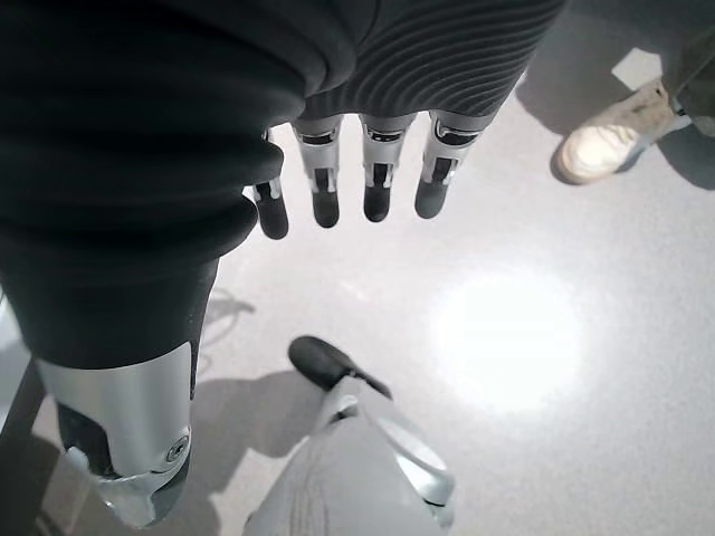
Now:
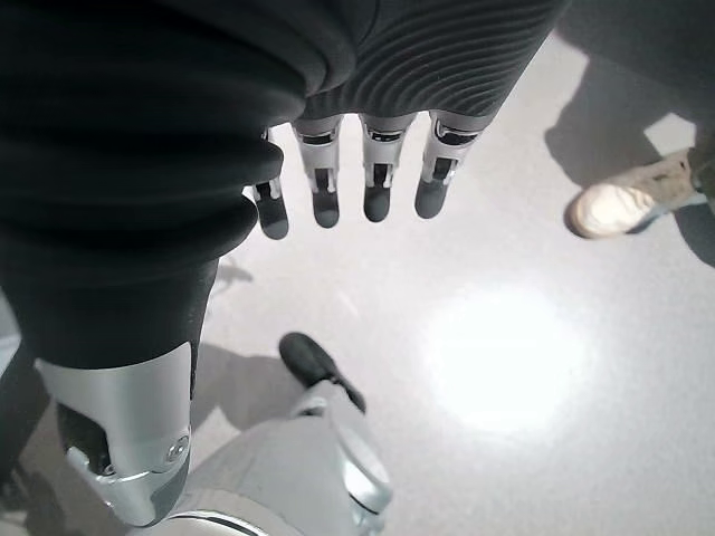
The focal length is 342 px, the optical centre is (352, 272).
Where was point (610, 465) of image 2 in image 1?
[648, 406]
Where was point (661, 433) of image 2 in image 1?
[692, 364]
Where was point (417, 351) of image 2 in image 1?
[431, 330]
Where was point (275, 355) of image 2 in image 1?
[286, 365]
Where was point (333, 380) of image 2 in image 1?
[352, 374]
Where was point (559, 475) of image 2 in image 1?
[599, 427]
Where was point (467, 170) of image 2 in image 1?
hidden
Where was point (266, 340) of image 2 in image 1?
[274, 350]
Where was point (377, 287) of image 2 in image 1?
[378, 274]
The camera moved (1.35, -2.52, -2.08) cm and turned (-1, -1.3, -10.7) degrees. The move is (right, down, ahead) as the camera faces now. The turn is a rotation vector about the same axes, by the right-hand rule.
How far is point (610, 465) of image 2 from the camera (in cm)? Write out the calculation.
Match in image 1: (648, 406)
Lens distortion: small
With the camera's turn undone = (648, 406) rotated by (1, 1.3, 10.7) degrees = (629, 455)
Disparity in x = 629 - 610 = 19 px
Pixels from centre = 629 - 352 = 277 px
Depth = (focal length * move right - pixels from centre * move ahead) / disparity = (342 * 1.35 - 277 * (-2.08)) / 19 = (461.7 - (-576.16)) / 19 = 1037.86 / 19 = 54.6 cm
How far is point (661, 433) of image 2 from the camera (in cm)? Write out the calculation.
Match in image 1: (692, 364)
Lens distortion: small
With the camera's turn undone = (692, 364) rotated by (1, 1.3, 10.7) degrees = (682, 423)
Disparity in x = 682 - 661 = 21 px
Pixels from centre = 682 - 352 = 330 px
Depth = (focal length * move right - pixels from centre * move ahead) / disparity = (342 * 1.35 - 330 * (-2.08)) / 21 = (461.7 - (-686.4)) / 21 = 1148.1 / 21 = 54.7 cm
